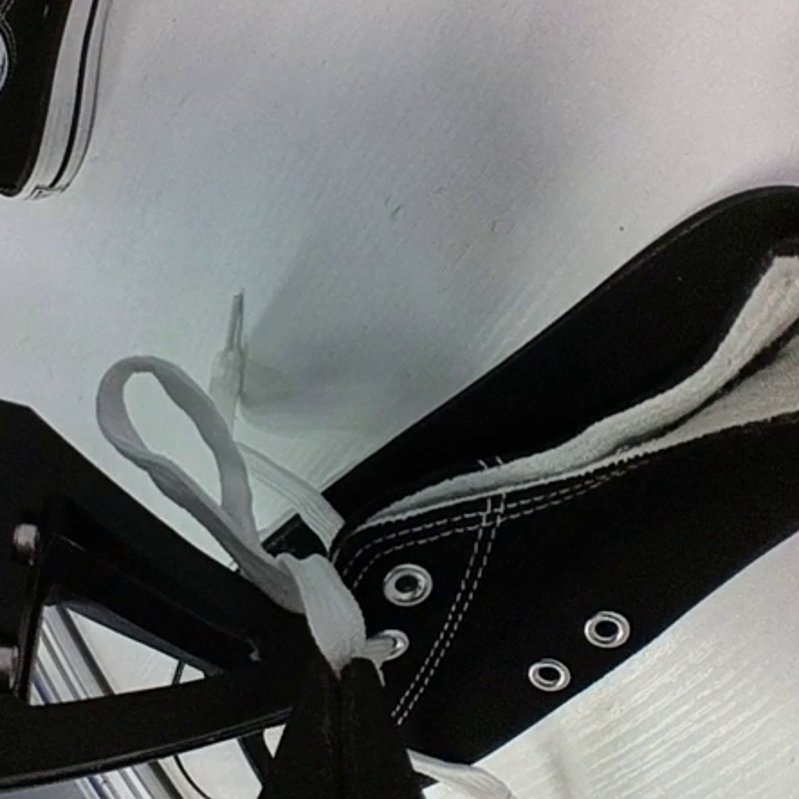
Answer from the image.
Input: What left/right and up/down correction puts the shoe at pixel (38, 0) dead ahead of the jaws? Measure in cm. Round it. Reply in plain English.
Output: To face the shoe at pixel (38, 0) head-on, the hand should translate 15 centimeters to the left and 14 centimeters up.
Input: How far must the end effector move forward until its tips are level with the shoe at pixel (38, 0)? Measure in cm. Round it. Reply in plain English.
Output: Looking down the gripper's axis, the fingertips are behind the shoe at pixel (38, 0) by 23 centimeters.
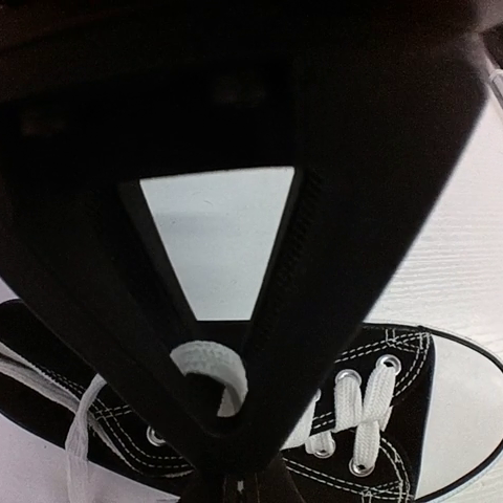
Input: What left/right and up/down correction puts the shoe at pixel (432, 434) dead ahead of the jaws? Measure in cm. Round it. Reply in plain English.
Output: To face the shoe at pixel (432, 434) head-on, the hand should translate 7 centimeters to the right and 2 centimeters down.
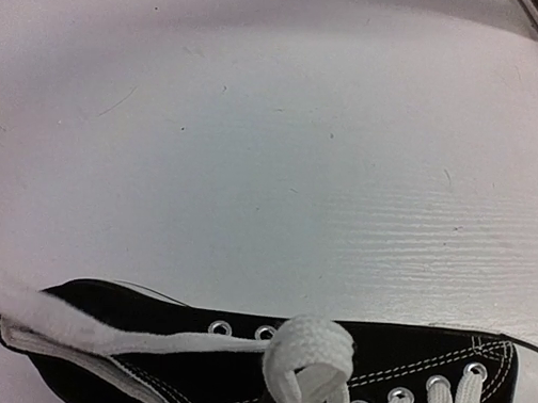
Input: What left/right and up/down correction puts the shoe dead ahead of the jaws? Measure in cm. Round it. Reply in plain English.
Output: To face the shoe head-on, the hand should translate 5 centimeters to the right and 2 centimeters down.
